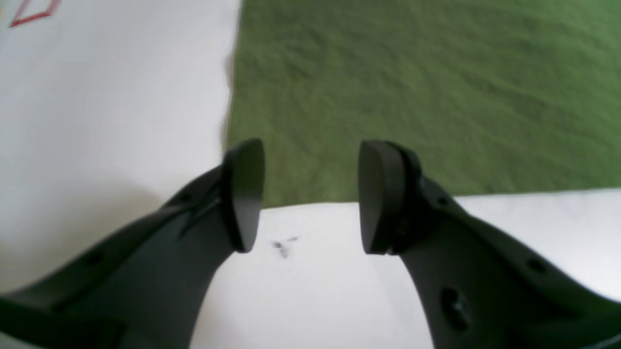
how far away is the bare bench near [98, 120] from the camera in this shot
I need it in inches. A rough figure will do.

9 in

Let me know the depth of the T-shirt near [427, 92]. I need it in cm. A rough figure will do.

23 cm

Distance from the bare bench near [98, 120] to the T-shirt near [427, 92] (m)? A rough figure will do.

0.29 m

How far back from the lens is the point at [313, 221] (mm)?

191 mm

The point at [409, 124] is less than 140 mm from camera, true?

no

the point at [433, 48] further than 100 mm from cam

yes

